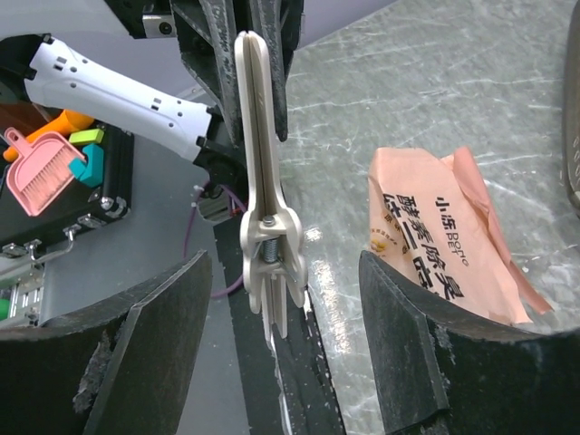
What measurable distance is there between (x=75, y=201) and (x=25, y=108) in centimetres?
23.8

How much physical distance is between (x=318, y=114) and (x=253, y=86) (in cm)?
51.1

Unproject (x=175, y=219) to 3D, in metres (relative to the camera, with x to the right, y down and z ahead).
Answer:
(-0.210, 0.007, 0.617)

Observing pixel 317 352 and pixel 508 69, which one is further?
pixel 508 69

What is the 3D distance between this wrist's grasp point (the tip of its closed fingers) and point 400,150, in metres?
0.229

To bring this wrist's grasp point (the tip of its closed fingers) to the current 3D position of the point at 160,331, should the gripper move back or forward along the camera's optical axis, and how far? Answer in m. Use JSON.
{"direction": "back", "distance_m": 0.054}

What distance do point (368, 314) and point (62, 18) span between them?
33.1 centimetres

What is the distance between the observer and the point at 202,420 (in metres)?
0.463

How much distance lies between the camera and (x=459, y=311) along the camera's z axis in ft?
0.283

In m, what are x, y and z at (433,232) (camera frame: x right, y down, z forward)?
(0.119, 0.015, 0.308)

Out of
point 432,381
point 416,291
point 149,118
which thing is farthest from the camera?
point 149,118

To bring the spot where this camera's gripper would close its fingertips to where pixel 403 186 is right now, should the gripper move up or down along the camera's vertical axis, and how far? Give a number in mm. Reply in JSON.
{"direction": "up", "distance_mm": 45}

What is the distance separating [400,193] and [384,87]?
0.324m

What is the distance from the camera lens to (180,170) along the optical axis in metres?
0.659

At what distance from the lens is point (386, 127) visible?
54.8 cm

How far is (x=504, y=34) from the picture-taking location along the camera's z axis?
0.540 meters

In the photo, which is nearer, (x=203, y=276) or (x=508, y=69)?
(x=203, y=276)

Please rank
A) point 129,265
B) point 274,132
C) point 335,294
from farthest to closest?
point 129,265
point 335,294
point 274,132

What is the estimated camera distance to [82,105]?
40.4 cm

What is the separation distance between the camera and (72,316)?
0.080 meters

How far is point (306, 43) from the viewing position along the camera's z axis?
712 millimetres

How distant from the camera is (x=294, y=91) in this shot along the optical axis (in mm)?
647

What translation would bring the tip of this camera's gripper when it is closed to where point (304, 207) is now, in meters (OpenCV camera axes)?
(0.018, -0.031, 0.393)

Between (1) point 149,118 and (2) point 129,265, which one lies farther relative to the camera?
(2) point 129,265

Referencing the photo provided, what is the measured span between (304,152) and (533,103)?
33.1 cm

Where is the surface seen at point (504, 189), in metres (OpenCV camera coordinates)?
(0.264, -0.033, 0.450)

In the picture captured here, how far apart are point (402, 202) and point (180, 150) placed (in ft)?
0.953
